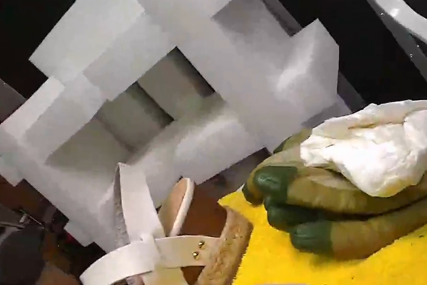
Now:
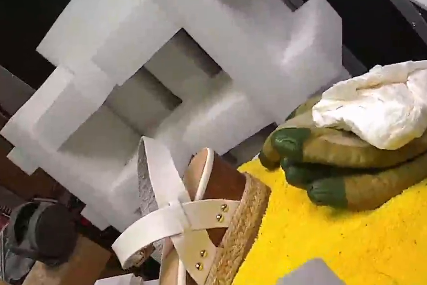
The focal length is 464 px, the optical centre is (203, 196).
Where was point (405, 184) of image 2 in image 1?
[397, 233]
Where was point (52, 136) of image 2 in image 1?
[40, 147]
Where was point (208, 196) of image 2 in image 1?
[184, 231]
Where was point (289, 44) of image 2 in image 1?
[285, 69]
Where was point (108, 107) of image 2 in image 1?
[98, 121]
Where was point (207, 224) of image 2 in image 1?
[182, 261]
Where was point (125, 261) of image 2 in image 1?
out of view
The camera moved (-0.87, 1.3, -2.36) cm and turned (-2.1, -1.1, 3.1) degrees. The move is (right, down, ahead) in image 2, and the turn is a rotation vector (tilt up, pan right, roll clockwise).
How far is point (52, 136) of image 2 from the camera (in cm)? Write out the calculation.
In image 1: (40, 147)
Lens distortion: small
Without the rotation = (40, 147) rotated by (2.1, 1.1, -3.1) degrees = (46, 139)
Parallax in x = 46 - 52 = -6 px, too small to triangulate
Depth ≈ 114.2 cm
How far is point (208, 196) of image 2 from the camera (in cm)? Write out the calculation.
In image 1: (184, 231)
Lens distortion: small
Without the rotation = (184, 231) rotated by (2.1, 1.1, -3.1) degrees = (194, 215)
Parallax in y = 215 - 196 = 19 px
Pixels from centre = 215 - 196 = 19 px
Depth = (focal length · move down - pixels from centre · move ahead) / parallax = (464 · 1.3 - 19 · (-2.36)) / 19 = (603.2 - (-44.84)) / 19 = 648.04 / 19 = 34.1 cm
